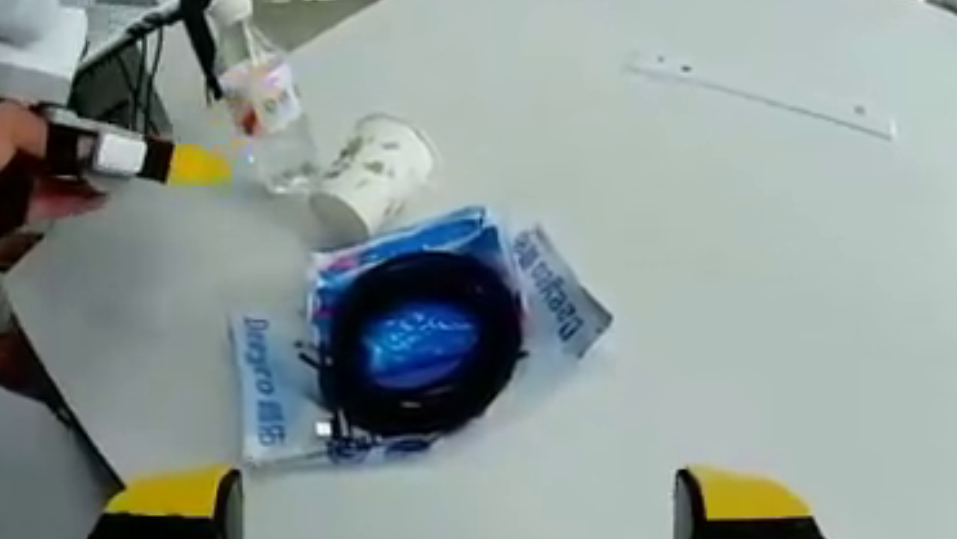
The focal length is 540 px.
**To pick up the cup at (385, 158), how wide is it across? No need to be exact.**
2 inches

**Estimate how far from the lens the cup at (385, 158) is.
[A] 8 inches [B] 27 inches [C] 15 inches**
C

**Let me know the length of the cup at (385, 158). No need to be exact.**
4 inches

